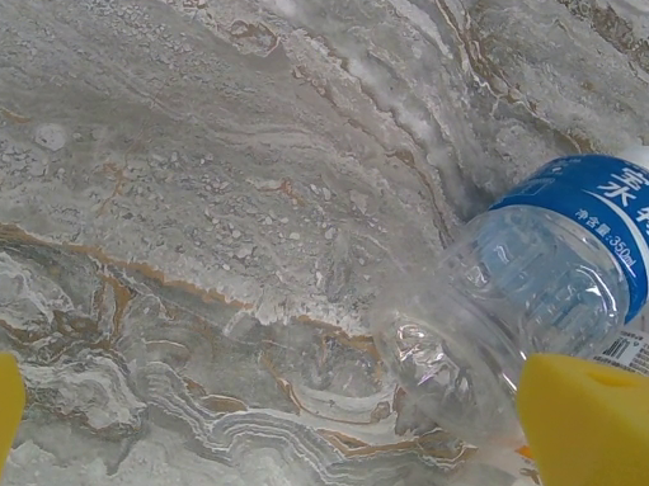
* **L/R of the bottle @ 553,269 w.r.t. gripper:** right
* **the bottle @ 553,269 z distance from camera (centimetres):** 17.9
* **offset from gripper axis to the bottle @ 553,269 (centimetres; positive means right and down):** [10.3, 3.0]
